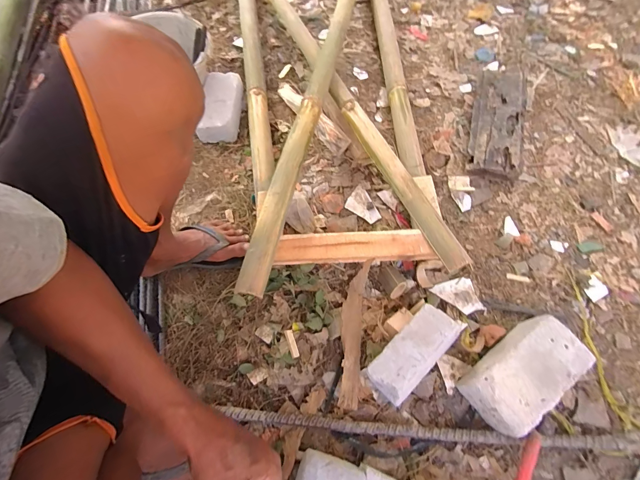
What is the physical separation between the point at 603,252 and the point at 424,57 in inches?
30.26

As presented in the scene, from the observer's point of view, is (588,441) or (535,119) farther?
(535,119)

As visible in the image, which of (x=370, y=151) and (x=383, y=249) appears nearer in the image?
(x=383, y=249)

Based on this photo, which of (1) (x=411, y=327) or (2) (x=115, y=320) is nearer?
(2) (x=115, y=320)

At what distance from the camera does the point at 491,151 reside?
31.02 inches

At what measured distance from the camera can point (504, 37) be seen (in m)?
1.060

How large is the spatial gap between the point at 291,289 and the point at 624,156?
940 millimetres

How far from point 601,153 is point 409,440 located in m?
0.883

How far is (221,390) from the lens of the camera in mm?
619

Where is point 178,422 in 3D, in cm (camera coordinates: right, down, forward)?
(-13.4, 17.3, 29.6)

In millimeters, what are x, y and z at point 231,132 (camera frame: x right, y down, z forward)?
(-250, -302, 885)

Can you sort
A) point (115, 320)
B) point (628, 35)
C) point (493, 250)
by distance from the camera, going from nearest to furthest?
point (115, 320) → point (493, 250) → point (628, 35)

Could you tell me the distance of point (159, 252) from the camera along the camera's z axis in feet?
2.052

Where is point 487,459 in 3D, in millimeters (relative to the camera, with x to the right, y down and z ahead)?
(300, 394, 558)

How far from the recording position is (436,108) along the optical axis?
930 mm

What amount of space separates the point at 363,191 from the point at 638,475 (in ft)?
2.410

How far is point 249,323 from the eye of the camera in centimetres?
68.8

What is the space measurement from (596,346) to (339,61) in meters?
1.024

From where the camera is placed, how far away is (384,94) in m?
0.970

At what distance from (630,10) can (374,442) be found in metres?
1.563

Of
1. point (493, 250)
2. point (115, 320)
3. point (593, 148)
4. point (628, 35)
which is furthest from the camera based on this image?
point (628, 35)

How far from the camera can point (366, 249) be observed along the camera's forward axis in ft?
2.147

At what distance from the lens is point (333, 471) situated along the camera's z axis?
0.482 m
